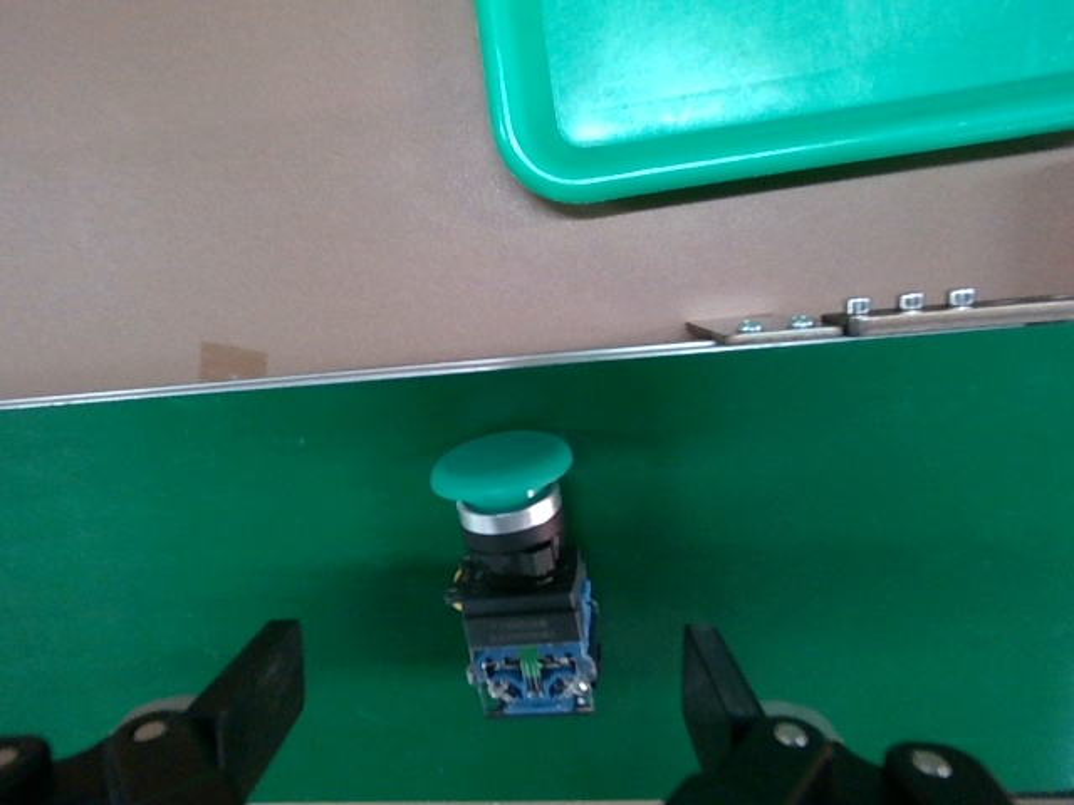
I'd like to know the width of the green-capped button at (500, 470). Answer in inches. 1.4 in
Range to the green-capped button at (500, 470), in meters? The camera is 0.177 m from the green-capped button at (500, 470).
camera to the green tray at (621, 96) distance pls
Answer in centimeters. 23.7 cm from the camera.
